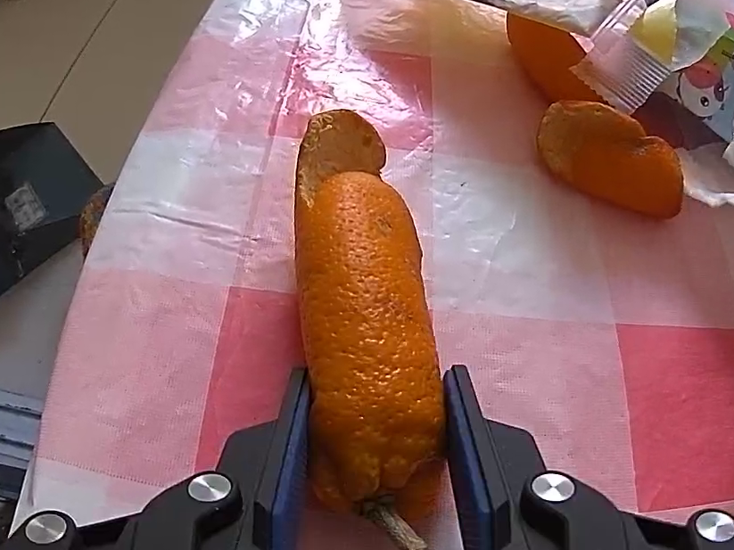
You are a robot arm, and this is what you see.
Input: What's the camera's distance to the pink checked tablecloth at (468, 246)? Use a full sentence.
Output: The pink checked tablecloth lies at roughly 159 mm from the camera.
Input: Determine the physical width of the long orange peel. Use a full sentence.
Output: The long orange peel is approximately 28 mm in width.
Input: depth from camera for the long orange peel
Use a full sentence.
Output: The range from the camera to the long orange peel is 111 mm.
